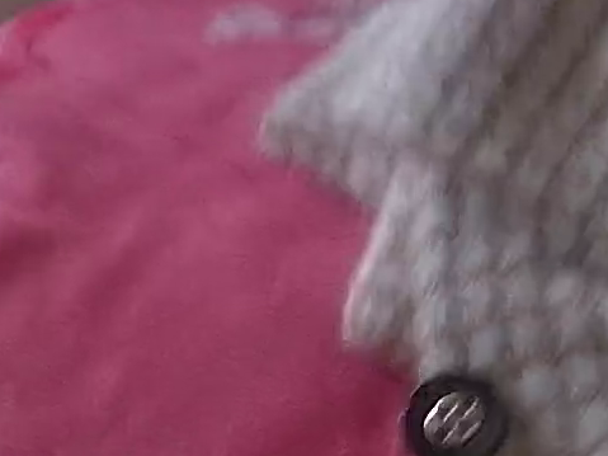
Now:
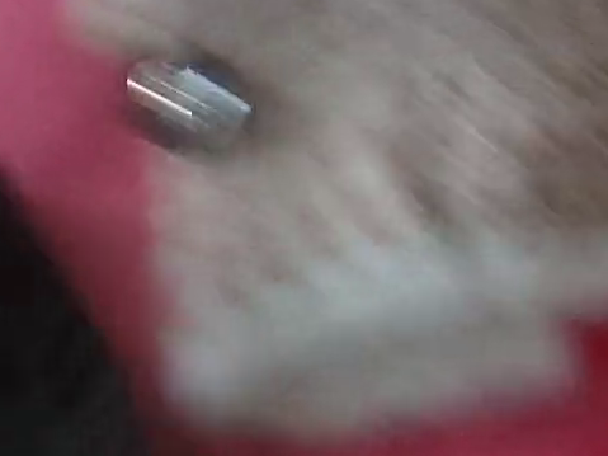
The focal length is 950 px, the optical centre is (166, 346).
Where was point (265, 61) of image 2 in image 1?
[524, 391]
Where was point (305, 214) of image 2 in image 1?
out of view
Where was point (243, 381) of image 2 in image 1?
out of view
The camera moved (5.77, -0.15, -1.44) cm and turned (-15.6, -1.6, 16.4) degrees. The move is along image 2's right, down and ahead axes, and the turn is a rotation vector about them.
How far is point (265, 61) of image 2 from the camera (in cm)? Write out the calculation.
In image 1: (524, 391)
Lens distortion: too large to triangulate
Depth ≈ 20.3 cm
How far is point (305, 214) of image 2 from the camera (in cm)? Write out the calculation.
In image 1: out of view, so can't triangulate
Depth ≈ 18.9 cm
